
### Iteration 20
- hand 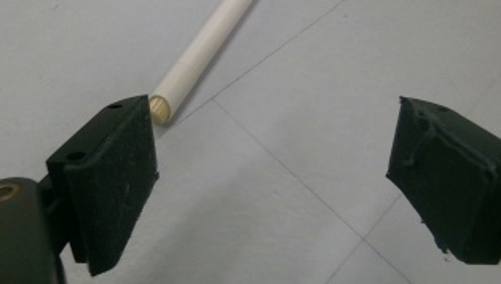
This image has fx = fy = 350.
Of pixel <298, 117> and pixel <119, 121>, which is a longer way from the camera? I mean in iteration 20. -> pixel <298, 117>
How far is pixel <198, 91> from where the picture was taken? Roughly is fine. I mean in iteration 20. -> 0.17 m

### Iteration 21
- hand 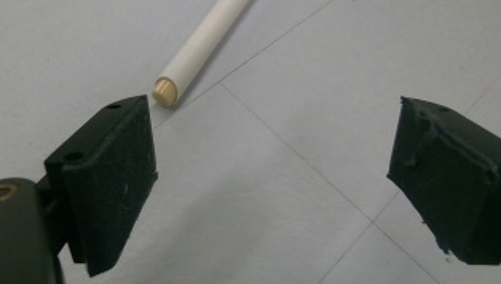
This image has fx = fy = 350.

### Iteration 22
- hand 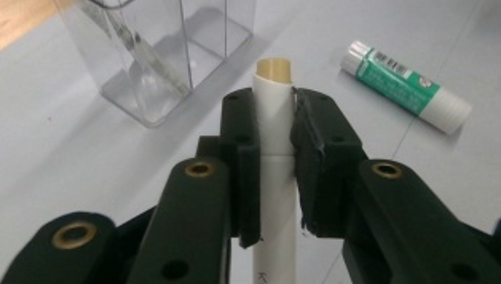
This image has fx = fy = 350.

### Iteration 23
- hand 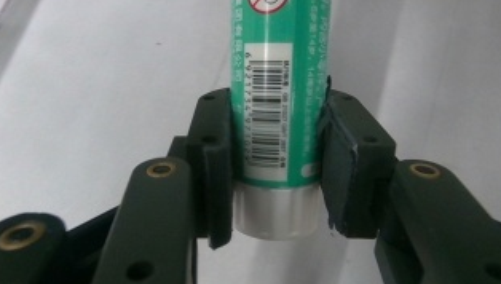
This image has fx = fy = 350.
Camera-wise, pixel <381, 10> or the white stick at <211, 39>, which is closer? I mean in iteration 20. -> the white stick at <211, 39>
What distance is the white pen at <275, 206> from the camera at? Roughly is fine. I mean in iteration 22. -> 0.11 m
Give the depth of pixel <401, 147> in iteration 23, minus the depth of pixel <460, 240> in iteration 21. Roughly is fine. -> 0.06 m
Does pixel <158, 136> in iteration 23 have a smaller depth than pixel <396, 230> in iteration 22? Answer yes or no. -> no
